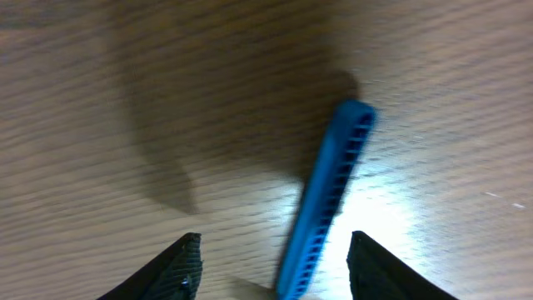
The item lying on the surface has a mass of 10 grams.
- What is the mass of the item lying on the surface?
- Its mass is 10 grams.
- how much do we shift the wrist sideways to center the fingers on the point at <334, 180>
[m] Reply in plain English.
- To line the gripper up with the point at <334, 180>, it needs to move 0.022m to the right.
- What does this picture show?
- A slim blue object with a row of small marks along it lies on a brown wood-grain surface, with two dark gripper tips at the bottom edge.
